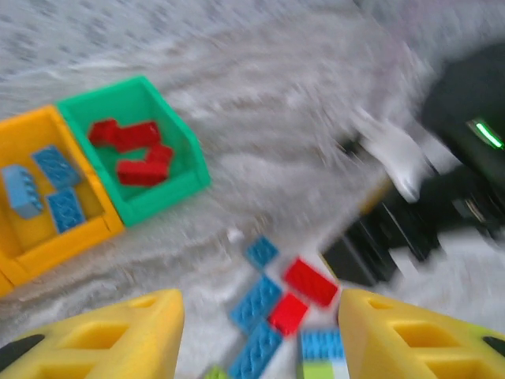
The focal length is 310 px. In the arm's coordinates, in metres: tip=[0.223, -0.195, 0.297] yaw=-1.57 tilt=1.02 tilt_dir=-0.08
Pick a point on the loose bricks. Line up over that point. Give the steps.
Loose bricks: pixel (291, 301)
Going straight down, the gripper lands at: (228, 365)
Gap right in the image ≈ 0.066 m
Gap up in the image ≈ 0.063 m
Image right, in the arm's axes = (cos(yaw), sin(yaw)) = (cos(-1.57), sin(-1.57)) = (0.001, -1.000)
Image up, in the arm's axes = (-sin(yaw), cos(yaw)) = (1.000, 0.001)
Move = gap right × image right + gap up × image up = 0.066 × (0.001, -1.000) + 0.063 × (1.000, 0.001) = (0.063, -0.066) m
Target = tip + move = (0.223, -0.195) + (0.063, -0.066) = (0.286, -0.261) m
Distance to move = √(0.063² + (-0.066)²) = 0.091 m
Lined up already (within 0.02 m)? 0.091 ≥ 0.02, so no
